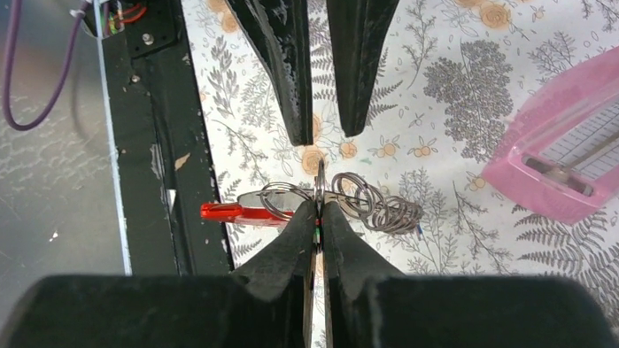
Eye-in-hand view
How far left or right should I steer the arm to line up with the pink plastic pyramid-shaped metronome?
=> 17.0 centimetres right
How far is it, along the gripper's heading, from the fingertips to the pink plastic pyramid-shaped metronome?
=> 8.2 centimetres
